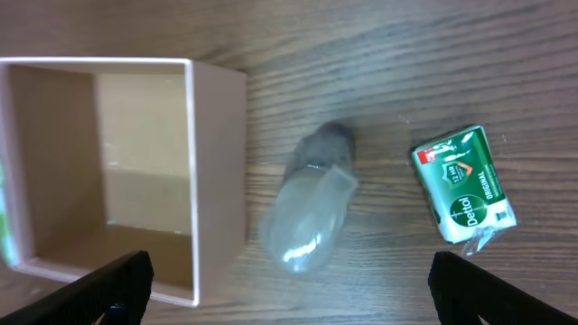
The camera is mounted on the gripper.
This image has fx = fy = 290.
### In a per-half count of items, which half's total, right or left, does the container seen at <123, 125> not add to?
right

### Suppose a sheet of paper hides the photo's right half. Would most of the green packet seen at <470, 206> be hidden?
yes

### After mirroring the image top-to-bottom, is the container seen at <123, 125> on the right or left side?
left

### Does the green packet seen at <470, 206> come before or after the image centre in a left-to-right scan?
after

